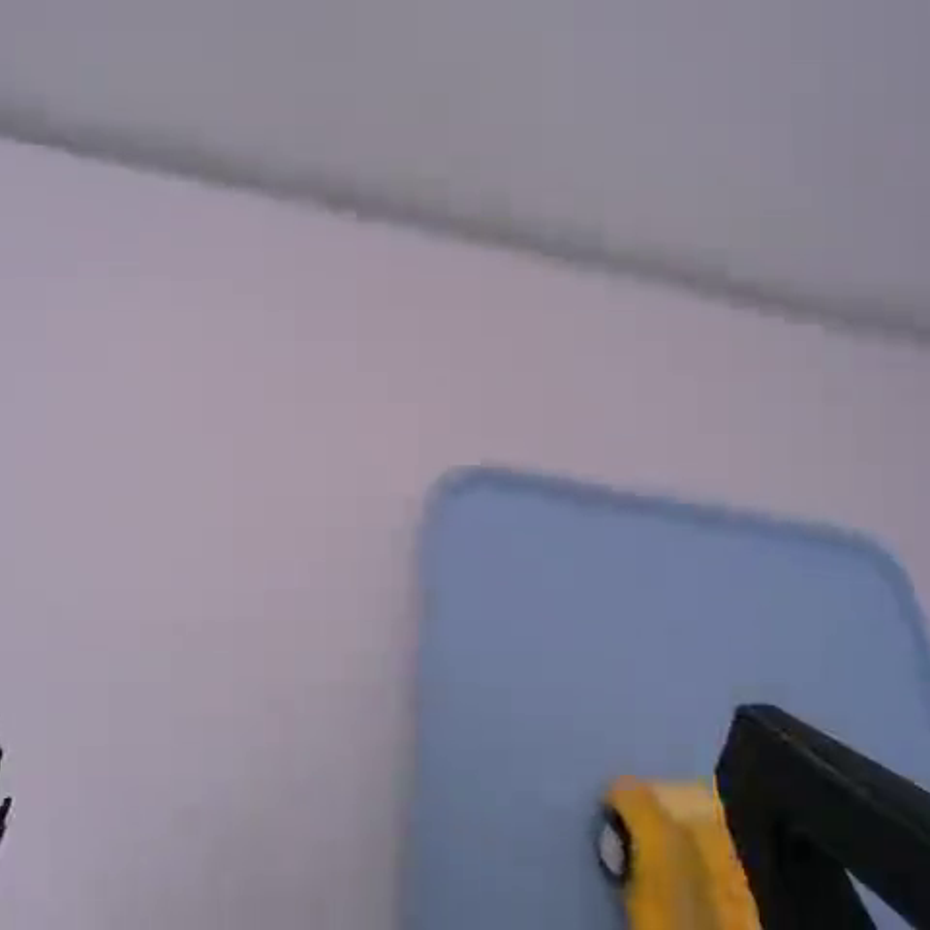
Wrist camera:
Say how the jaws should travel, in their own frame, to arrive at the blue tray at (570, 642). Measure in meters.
0.096 meters to the right, 0.151 meters down, 0.213 meters forward
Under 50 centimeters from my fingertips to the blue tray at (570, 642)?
yes
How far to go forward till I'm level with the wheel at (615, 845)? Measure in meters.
~0.133 meters
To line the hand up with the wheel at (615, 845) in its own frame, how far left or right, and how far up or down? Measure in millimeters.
99 millimeters to the right, 187 millimeters down
